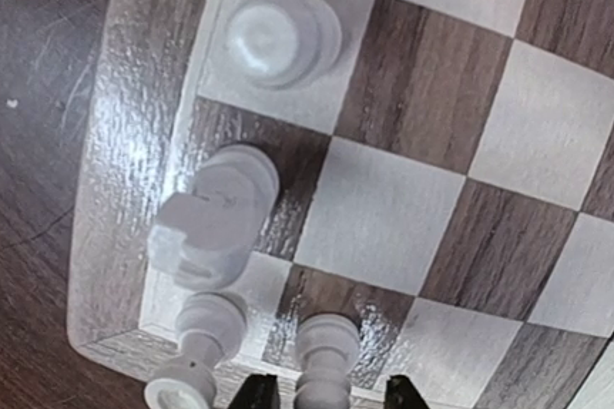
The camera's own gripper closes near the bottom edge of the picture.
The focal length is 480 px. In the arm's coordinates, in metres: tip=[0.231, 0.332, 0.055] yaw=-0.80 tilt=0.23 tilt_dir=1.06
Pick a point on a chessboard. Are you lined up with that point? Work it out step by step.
Chessboard: at (522, 164)
Going straight down, the gripper lands at: (326, 399)
Gap right in the image ≈ 0.042 m
Gap up in the image ≈ 0.046 m
Image right, in the arm's axes = (cos(yaw), sin(yaw)) = (cos(-0.80), sin(-0.80)) = (0.697, -0.717)
Image up, in the arm's axes = (-sin(yaw), cos(yaw)) = (0.717, 0.697)
Move = gap right * image right + gap up * image up = 0.042 * (0.697, -0.717) + 0.046 * (0.717, 0.697) = (0.062, 0.002) m
New position = tip + move = (0.231, 0.332) + (0.062, 0.002) = (0.293, 0.334) m
Length of the move = sqrt(0.062^2 + 0.002^2) = 0.062 m
Lined up (within 0.02 m)? 0.062 >= 0.02, so no
